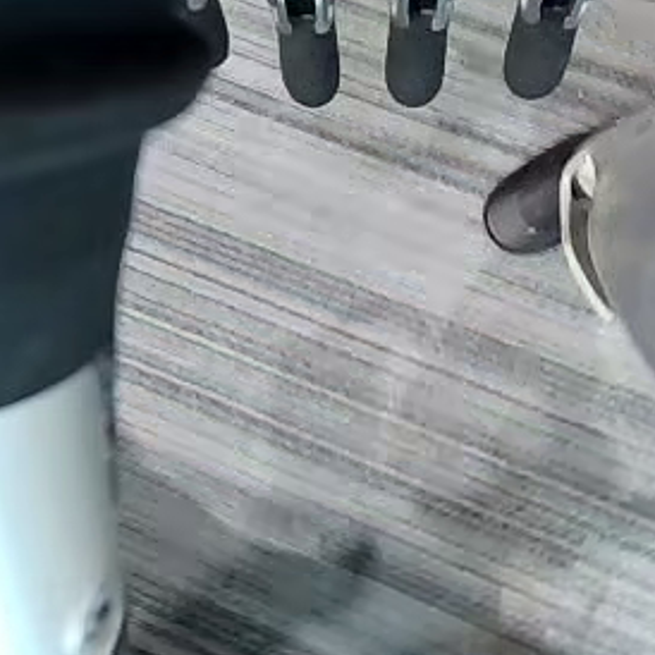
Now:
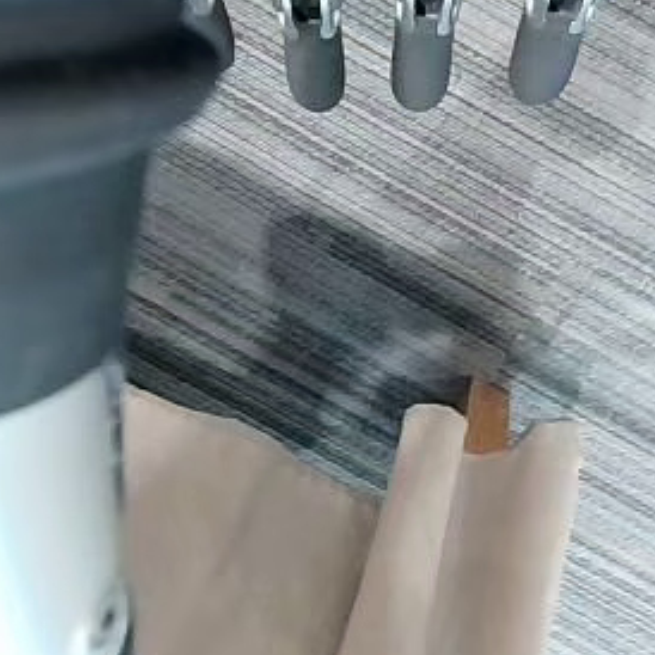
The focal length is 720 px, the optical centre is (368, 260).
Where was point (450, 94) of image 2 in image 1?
[429, 365]
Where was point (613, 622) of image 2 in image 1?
out of view
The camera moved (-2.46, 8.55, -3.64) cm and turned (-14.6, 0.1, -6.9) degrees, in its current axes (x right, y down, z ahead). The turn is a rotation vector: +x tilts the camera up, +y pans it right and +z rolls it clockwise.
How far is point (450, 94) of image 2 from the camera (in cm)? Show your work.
Match in image 1: (429, 365)
Lens distortion: small
Corrected for the turn = (429, 365) rotated by (14.6, -0.1, 6.9) degrees = (425, 187)
Shift in y = 187 - 94 = 93 px
Pixels from centre = 187 - 260 = -73 px
Depth = (focal length × move down - pixels from centre × move ahead) / shift = (720 × 8.55 - (-73) × (-3.64)) / 93 = (6156 - 265.72) / 93 = 5890.28 / 93 = 63.3 cm
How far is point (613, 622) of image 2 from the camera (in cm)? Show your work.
Match in image 1: out of view, so can't triangulate
Depth ≈ 73.1 cm
